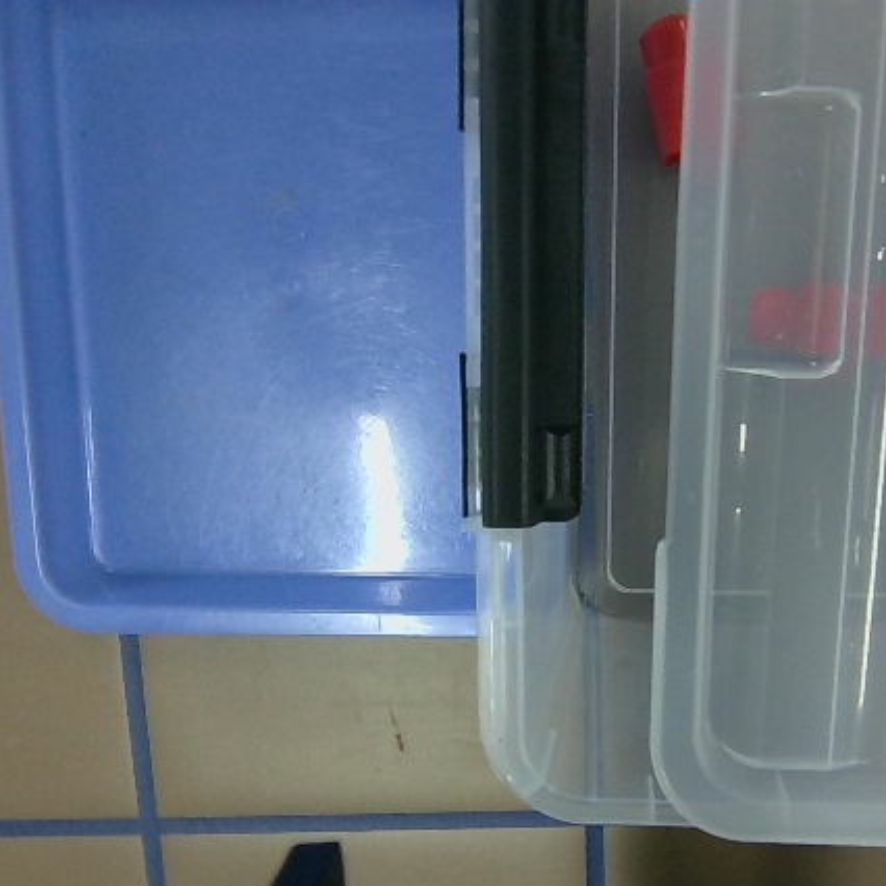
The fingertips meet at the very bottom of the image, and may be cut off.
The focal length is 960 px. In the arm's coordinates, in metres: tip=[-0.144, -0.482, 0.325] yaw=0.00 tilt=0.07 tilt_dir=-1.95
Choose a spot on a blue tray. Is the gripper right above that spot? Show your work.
Blue tray: pixel (221, 181)
Where the gripper would land: (612, 508)
Gap right in the image ≈ -0.186 m
Gap up in the image ≈ 0.159 m
Image right, in the arm's axes = (cos(yaw), sin(yaw)) = (cos(0.00), sin(0.00)) = (1.000, 0.000)
Image up, in the arm's axes = (-sin(yaw), cos(yaw)) = (0.000, 1.000)
Move = gap right * image right + gap up * image up = -0.186 * (1.000, 0.000) + 0.159 * (0.000, 1.000) = (-0.186, 0.159) m
Target = tip + move = (-0.144, -0.482) + (-0.186, 0.159) = (-0.330, -0.323) m
Distance to move = sqrt((-0.186)^2 + 0.159^2) = 0.245 m
Lined up (within 0.02 m)? 0.245 >= 0.02, so no
